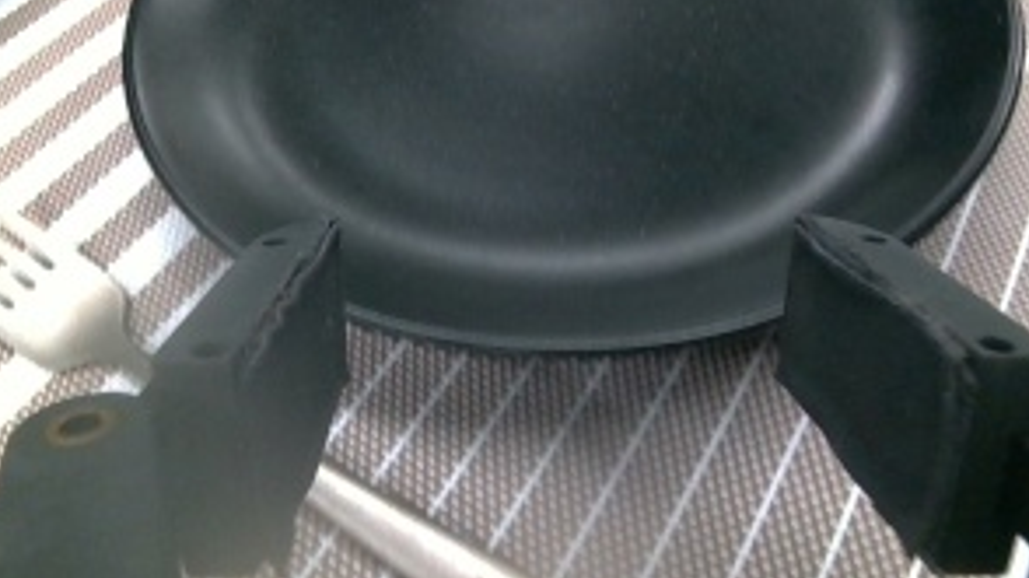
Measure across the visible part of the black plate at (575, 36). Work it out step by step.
Actual size ≈ 19.1 cm
Edges: (127, 77), (1016, 77)
Apparent size = 1016 - 127 = 889 px
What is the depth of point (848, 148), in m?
0.166
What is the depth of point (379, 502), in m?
0.142
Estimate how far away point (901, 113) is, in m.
0.167
